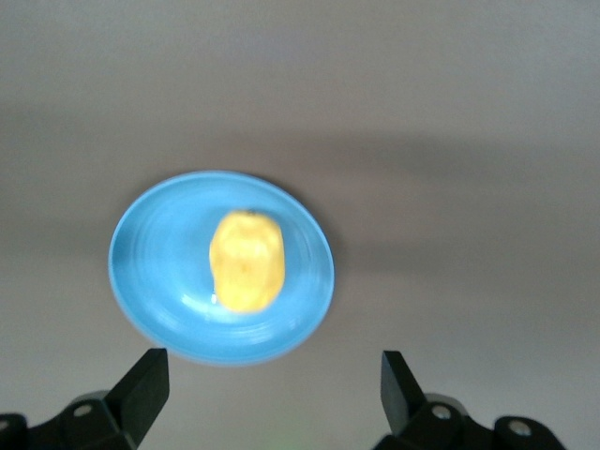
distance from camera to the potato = 284 millimeters
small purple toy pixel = Can't see any small purple toy
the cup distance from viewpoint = No cup in view
